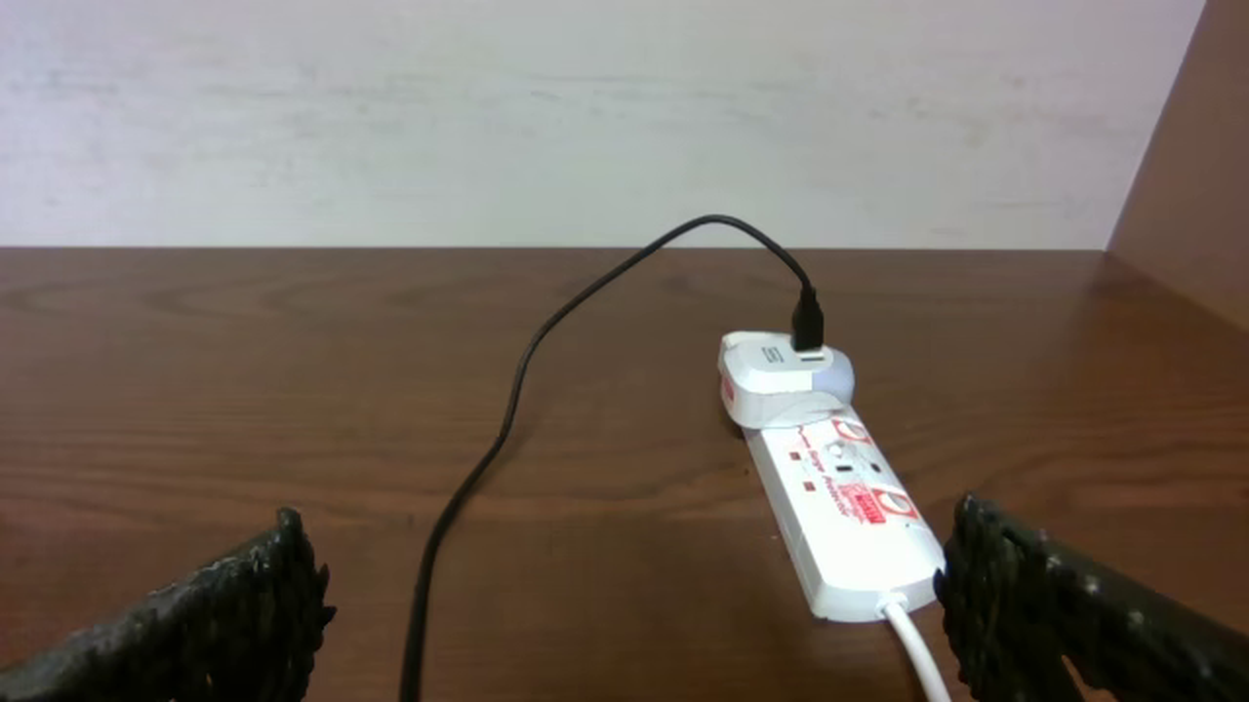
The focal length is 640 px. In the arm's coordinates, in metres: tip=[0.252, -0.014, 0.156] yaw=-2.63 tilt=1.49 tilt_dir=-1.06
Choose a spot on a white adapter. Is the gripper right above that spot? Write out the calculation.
White adapter: at (783, 375)
Going straight down, the gripper lands: below the picture
Error right in the picture ≈ 0.087 m
Error up in the picture ≈ 0.220 m
Picture right, in the arm's axes = (cos(yaw), sin(yaw)) = (cos(-2.63), sin(-2.63)) = (-0.872, -0.490)
Picture up, in the arm's axes = (-sin(yaw), cos(yaw)) = (0.490, -0.872)
Move = error right × picture right + error up × picture up = 0.087 × (-0.872, -0.490) + 0.220 × (0.490, -0.872) = (0.032, -0.234) m
Target = tip + move = (0.252, -0.014) + (0.032, -0.234) = (0.284, -0.248) m
Length of the move = √(0.032² + (-0.234)²) = 0.236 m
Lined up (within 0.02 m)? 0.236 ≥ 0.02, so no
